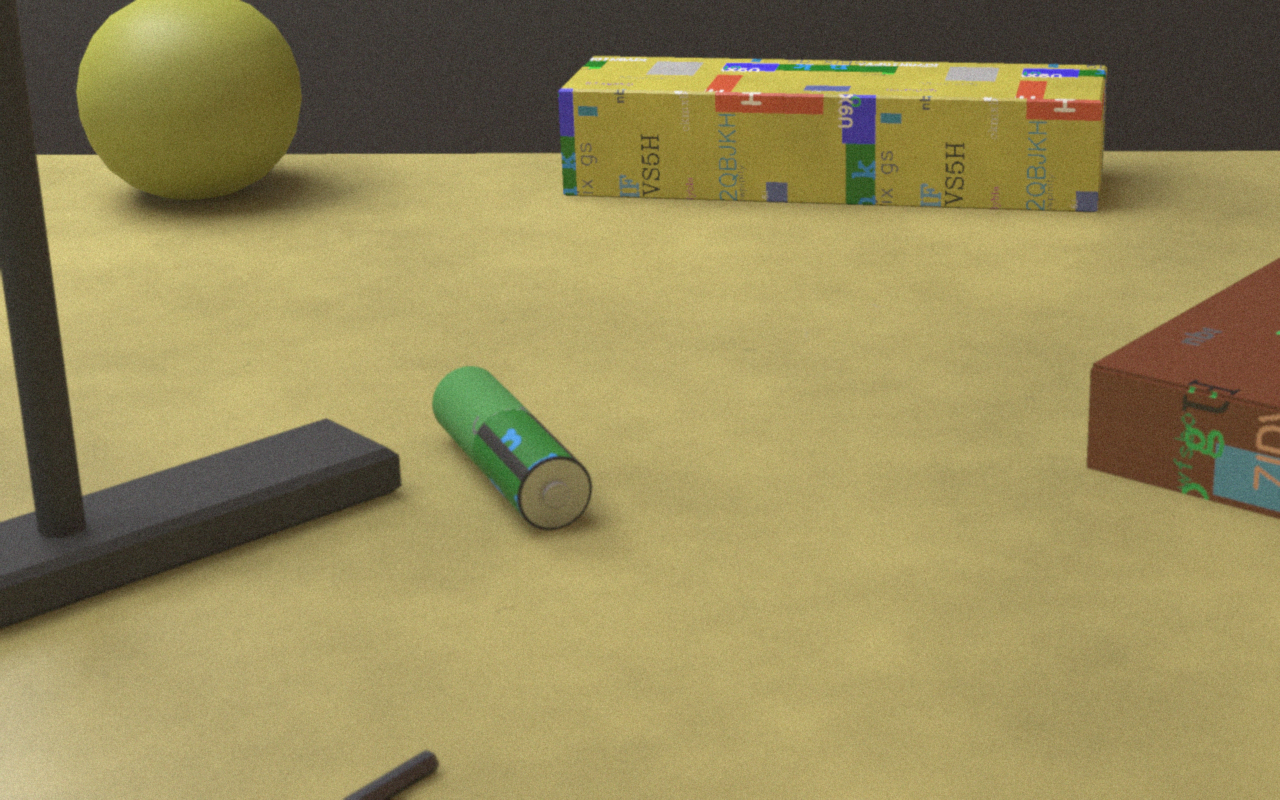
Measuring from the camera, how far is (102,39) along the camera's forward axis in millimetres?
761

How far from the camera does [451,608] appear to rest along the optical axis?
49.2cm

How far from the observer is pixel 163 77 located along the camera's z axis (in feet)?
2.447

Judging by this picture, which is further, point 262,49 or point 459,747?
point 262,49

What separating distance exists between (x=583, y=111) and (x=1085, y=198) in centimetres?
16.6

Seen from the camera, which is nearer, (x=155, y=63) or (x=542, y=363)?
(x=542, y=363)

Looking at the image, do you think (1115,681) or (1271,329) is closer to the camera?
(1115,681)

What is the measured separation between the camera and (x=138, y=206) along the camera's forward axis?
783 millimetres

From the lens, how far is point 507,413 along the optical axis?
546mm

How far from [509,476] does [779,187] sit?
0.260 m

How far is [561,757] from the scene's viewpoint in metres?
0.433

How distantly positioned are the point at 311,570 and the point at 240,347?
5.97 inches

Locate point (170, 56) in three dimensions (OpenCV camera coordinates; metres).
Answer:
(-0.152, -0.111, 0.747)

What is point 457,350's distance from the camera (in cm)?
64.1

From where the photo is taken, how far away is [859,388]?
0.604 m

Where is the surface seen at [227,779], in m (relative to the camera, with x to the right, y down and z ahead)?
(-0.077, 0.071, 0.430)

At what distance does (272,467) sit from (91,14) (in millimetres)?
541
